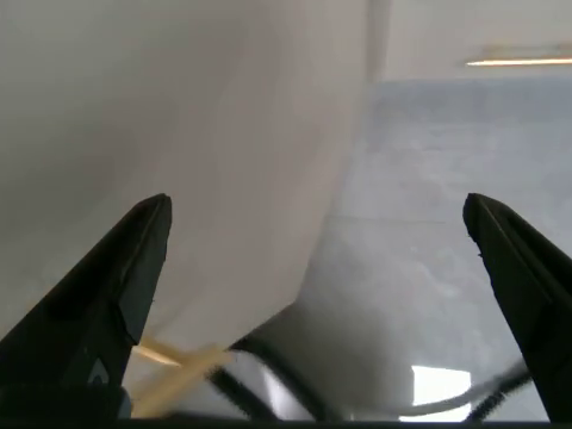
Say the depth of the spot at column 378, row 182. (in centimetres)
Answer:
About 76.4 cm.
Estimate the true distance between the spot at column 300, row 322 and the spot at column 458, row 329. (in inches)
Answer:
Close to 11.5 in.
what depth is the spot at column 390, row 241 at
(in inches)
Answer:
29.4 in, roughly.
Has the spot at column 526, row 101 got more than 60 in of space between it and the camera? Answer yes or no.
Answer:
No
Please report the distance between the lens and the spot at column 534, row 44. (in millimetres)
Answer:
The camera is 502 mm from the spot at column 534, row 44.
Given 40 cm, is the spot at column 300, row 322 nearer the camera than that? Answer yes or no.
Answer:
No
